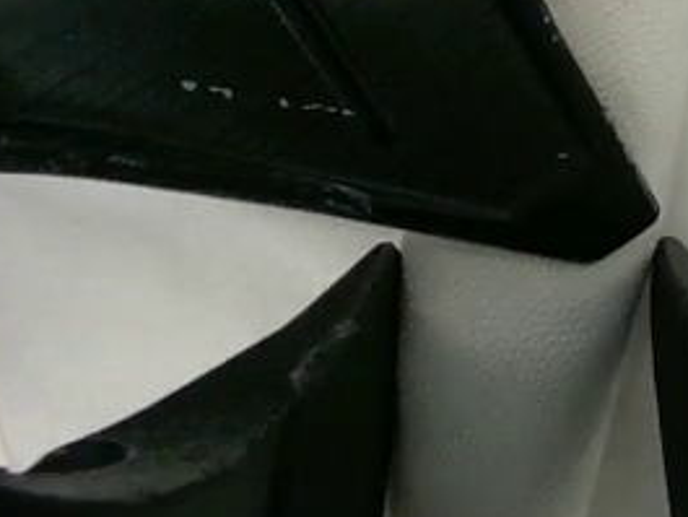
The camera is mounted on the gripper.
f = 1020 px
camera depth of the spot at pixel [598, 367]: 14.5 cm.
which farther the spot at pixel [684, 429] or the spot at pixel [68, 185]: The spot at pixel [68, 185].
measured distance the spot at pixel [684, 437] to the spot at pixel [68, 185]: 15.6 cm.
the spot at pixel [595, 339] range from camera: 14.3 cm.
